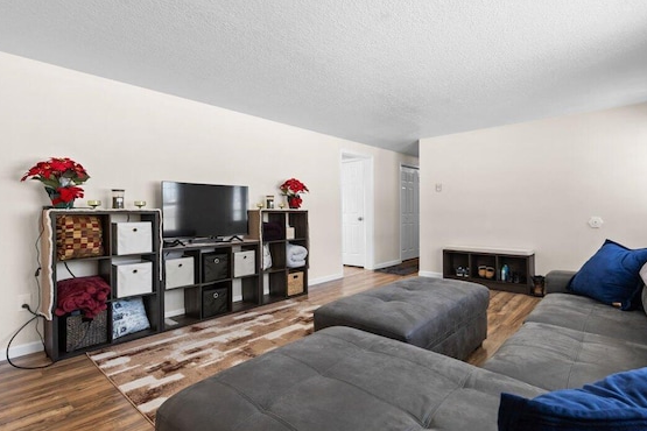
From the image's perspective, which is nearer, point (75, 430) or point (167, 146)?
point (75, 430)

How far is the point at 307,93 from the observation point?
3.43 m

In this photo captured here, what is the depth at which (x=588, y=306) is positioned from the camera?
87.1 inches

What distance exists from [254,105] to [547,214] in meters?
4.02

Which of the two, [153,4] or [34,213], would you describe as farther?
[34,213]

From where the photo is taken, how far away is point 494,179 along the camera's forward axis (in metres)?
4.86

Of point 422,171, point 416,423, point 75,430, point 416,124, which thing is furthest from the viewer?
point 422,171

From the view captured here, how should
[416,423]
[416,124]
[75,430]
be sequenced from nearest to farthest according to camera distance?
[416,423] < [75,430] < [416,124]

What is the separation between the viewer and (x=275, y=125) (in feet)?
14.9

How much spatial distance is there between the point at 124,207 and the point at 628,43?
430 centimetres

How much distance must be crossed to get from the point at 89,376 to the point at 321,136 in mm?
4030

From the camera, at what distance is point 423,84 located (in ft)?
10.5

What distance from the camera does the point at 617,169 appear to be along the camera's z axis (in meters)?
3.94

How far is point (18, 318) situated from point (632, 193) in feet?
20.4

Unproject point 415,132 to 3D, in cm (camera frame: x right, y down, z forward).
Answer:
(141, -128, 510)

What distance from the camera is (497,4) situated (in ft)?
6.45

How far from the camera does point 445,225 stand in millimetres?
5359

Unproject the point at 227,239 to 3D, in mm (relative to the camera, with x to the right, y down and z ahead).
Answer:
(-1124, 279, 3941)

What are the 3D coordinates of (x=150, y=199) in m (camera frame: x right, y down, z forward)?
(-1.73, -0.16, 3.37)

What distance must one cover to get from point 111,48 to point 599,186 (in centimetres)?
527

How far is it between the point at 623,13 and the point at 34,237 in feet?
14.6

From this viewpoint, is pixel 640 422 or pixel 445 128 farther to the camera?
pixel 445 128

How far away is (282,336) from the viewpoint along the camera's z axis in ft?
9.78
